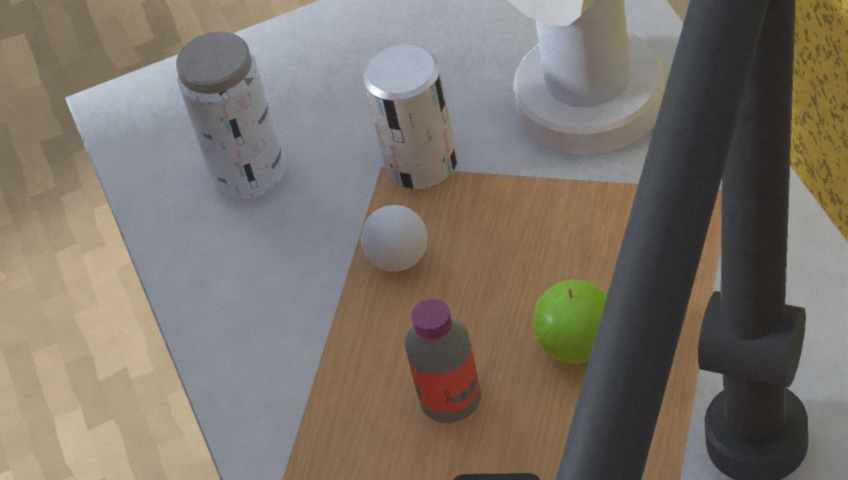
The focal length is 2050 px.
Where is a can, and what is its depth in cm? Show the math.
Position in the image: (411, 116)
Edges: (394, 46), (429, 187)
Size in pixels = sqrt((429 - 394)**2 + (187 - 46)**2) = 145 px
Physical size ~ 13.3 cm
Depth = focal length * physical size / size in pixels = 2050 * 13.3 / 145 = 188.0 cm
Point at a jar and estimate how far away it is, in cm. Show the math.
Position in the image: (230, 115)
Edges: (204, 34), (258, 195)
Size in pixels = sqrt((258 - 204)**2 + (195 - 34)**2) = 170 px
Physical size ~ 15.7 cm
Depth = focal length * physical size / size in pixels = 2050 * 15.7 / 170 = 189.3 cm
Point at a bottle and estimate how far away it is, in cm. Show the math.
Position in the image: (442, 363)
Edges: (410, 367), (472, 353)
Size in pixels = sqrt((472 - 410)**2 + (367 - 353)**2) = 64 px
Physical size ~ 4.9 cm
Depth = focal length * physical size / size in pixels = 2050 * 4.9 / 64 = 157.0 cm
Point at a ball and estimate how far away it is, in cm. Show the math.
Position in the image: (394, 238)
Edges: (379, 209), (408, 267)
Size in pixels = sqrt((408 - 379)**2 + (267 - 209)**2) = 65 px
Physical size ~ 5.5 cm
Depth = focal length * physical size / size in pixels = 2050 * 5.5 / 65 = 173.5 cm
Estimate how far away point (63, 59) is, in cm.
301.3
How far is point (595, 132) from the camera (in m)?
1.79
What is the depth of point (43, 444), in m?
2.56
